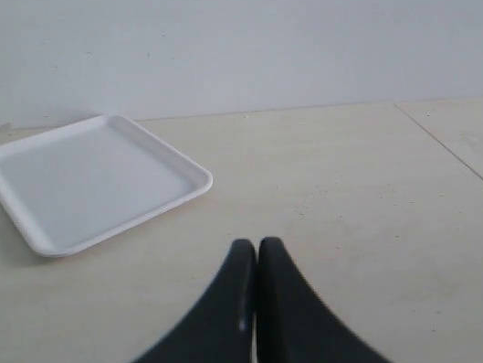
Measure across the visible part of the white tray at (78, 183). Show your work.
Physical size ≈ 19.5 cm
Edges: (7, 212), (163, 141)
Size in the image = √((163 - 7)² + (212 - 141)²) = 171 px
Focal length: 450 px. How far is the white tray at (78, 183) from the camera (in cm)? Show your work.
Depth = focal length × physical size / size in the image = 450 × 19.5 / 171 = 51.3 cm
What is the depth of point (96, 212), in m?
0.471
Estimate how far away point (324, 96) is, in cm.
71.8
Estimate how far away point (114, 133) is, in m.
0.633
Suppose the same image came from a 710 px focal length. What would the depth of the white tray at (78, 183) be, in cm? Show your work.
Depth = focal length × physical size / size in the image = 710 × 19.5 / 171 = 81.0 cm
